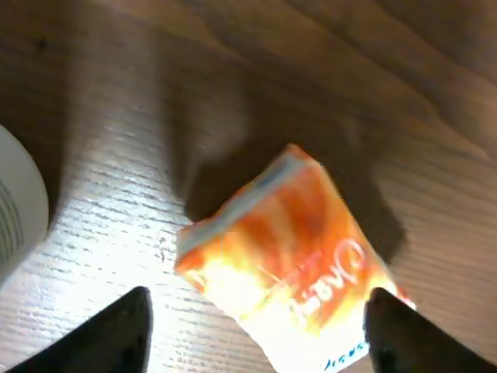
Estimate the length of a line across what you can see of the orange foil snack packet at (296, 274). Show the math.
Physical size ≈ 4.6 cm
Endpoints: (237, 321), (357, 226)
Size in the image = √((357 − 237)² + (321 − 226)²) = 153 px
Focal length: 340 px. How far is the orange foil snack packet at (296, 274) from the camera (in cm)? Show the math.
Distance from the camera = focal length × physical size / size in the image = 340 × 4.6 / 153 = 10.2 cm
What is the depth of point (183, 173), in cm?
11.7
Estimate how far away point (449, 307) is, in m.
0.151
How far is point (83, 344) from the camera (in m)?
0.062
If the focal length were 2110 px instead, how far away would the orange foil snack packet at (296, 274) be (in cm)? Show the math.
Distance from the camera = focal length × physical size / size in the image = 2110 × 4.6 / 153 = 63.4 cm
